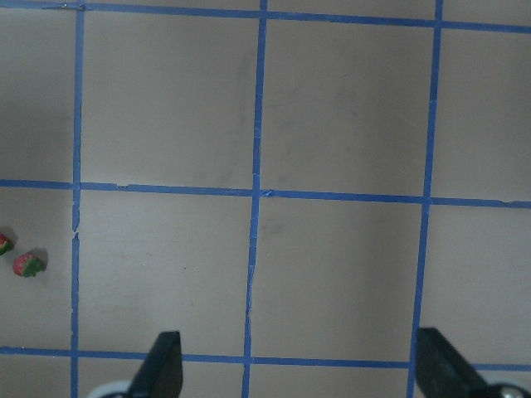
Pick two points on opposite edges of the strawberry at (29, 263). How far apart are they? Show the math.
Actual span ≈ 3.0 cm
Edge pixels: (29, 253), (29, 275)
Apparent span = 275 - 253 = 22 px
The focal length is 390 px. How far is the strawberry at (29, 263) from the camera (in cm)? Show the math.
Distance from the camera = focal length · actual span / apparent span = 390 · 3.0 / 22 = 53.2 cm
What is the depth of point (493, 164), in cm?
53.2
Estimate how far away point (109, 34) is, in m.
0.510
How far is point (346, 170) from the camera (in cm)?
52.9
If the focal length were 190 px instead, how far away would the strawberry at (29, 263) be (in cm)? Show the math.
Distance from the camera = focal length · actual span / apparent span = 190 · 3.0 / 22 = 25.9 cm
